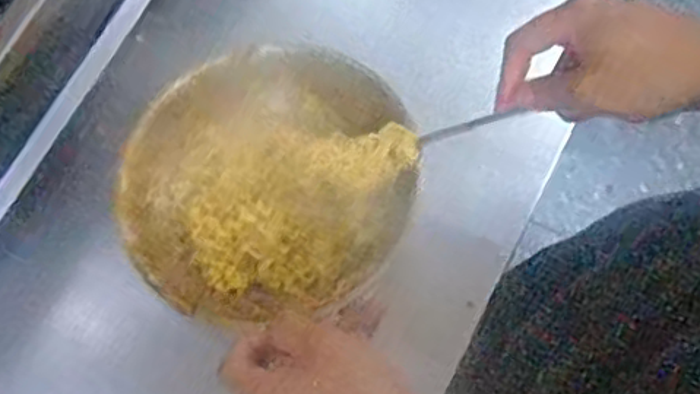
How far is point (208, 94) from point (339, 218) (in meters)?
0.129

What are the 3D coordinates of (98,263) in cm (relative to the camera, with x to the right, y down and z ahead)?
(-22.0, 5.8, 71.3)

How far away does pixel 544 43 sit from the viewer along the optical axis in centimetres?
45.4

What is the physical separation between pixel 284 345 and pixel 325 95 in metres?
0.196

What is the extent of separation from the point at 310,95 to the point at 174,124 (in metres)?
0.096

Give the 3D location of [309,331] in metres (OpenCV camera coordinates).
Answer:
(-0.023, 0.075, 0.455)

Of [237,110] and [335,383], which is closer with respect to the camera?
[335,383]

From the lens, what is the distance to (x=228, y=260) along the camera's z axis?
53.4 cm

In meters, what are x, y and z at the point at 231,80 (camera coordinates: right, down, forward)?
(-0.083, -0.081, 0.574)

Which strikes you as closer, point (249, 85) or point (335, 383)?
point (335, 383)

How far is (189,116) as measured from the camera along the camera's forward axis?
564 mm

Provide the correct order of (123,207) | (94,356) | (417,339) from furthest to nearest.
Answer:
(94,356) → (417,339) → (123,207)

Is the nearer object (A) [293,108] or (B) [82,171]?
(A) [293,108]

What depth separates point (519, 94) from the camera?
476 millimetres

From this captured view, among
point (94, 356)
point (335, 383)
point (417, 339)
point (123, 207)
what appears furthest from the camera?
point (94, 356)

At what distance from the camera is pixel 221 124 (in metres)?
0.570

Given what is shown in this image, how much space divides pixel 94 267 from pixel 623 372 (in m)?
0.455

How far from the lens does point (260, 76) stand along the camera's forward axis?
1.892ft

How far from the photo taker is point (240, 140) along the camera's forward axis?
1.866 feet

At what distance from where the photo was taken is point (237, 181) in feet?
1.834

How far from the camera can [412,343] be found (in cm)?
58.2

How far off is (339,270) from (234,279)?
69 millimetres

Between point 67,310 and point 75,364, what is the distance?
0.046m
